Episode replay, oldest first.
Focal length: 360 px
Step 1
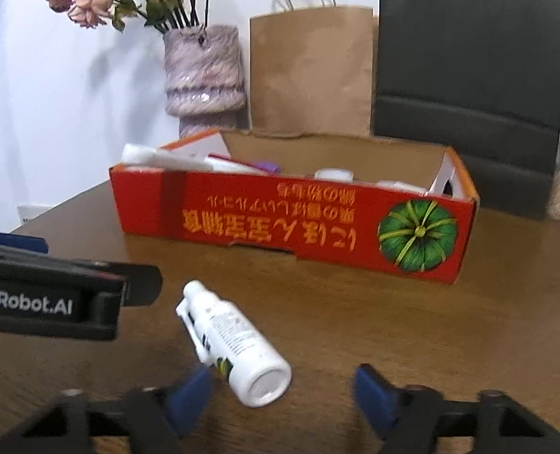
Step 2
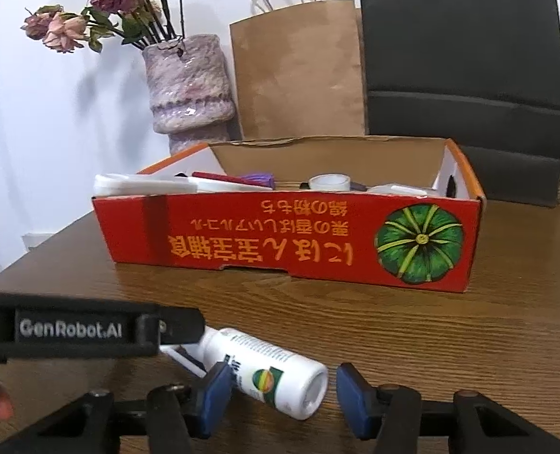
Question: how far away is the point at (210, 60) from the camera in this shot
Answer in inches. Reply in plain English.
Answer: About 19.3 inches from the camera.

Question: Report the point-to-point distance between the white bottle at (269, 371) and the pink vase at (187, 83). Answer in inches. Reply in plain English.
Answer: Looks like 18.2 inches.

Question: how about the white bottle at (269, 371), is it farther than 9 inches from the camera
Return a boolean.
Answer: False

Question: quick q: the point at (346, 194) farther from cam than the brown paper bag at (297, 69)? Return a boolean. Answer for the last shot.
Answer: False

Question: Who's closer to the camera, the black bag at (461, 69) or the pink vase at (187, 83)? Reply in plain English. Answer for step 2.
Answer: The black bag.

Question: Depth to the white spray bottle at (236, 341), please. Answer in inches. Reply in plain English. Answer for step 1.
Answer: I'd estimate 6.3 inches.

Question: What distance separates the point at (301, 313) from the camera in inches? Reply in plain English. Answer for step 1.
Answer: I'd estimate 8.8 inches.

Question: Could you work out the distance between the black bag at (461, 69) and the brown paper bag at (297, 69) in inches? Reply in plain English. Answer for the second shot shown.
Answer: Looks like 8.7 inches.

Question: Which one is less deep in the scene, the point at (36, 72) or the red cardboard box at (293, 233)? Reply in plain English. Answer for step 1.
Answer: It looks like the red cardboard box at (293, 233) is nearer.

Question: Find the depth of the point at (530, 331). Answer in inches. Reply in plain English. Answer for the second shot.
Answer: Around 7.0 inches.

